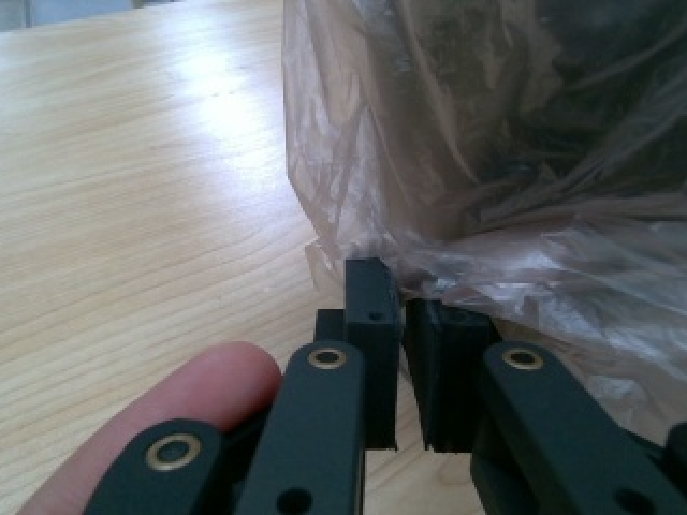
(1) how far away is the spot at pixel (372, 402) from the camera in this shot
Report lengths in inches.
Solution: 3.1 in.
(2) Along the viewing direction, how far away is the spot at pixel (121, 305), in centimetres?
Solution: 18.9 cm.
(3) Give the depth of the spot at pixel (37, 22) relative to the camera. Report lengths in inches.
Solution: 84.8 in.
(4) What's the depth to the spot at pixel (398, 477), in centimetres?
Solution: 14.0 cm.
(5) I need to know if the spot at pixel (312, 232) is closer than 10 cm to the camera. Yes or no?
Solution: No.
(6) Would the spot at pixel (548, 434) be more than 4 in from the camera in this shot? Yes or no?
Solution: No.
